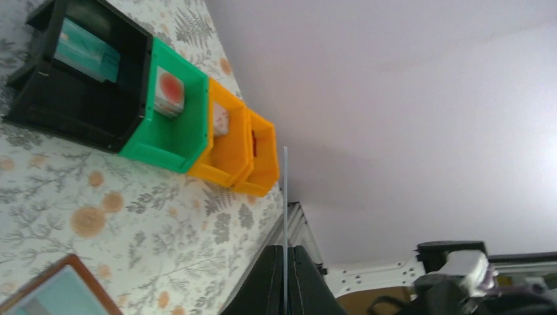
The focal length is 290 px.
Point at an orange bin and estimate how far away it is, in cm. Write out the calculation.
Position in the image: (225, 161)
Edge pixels: (217, 183), (237, 97)
Apparent span = √((237 - 217)² + (183 - 97)²) = 88 px
True span ≈ 18.2 cm
Depth = focal length × true span / apparent span = 290 × 18.2 / 88 = 60.0 cm
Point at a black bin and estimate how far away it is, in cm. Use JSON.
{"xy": [84, 109], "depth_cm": 38.5}
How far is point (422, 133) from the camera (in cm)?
73.8
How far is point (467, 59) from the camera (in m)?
0.65
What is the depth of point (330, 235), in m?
0.95
